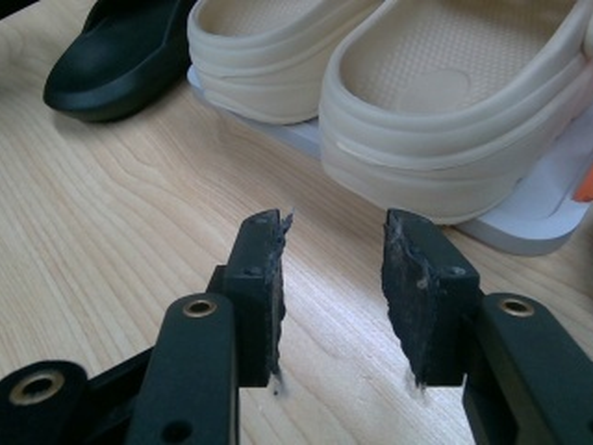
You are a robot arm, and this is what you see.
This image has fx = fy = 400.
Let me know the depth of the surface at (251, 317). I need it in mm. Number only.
77

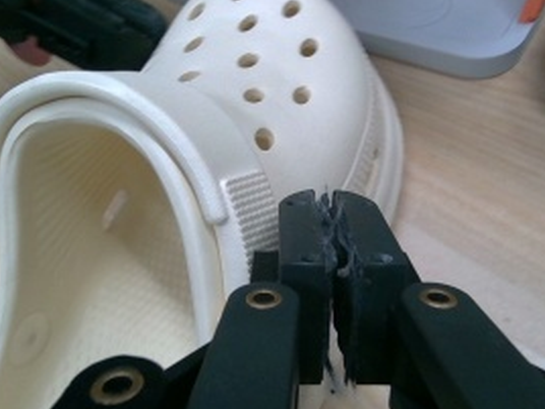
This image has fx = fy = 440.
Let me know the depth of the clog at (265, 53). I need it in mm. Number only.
161

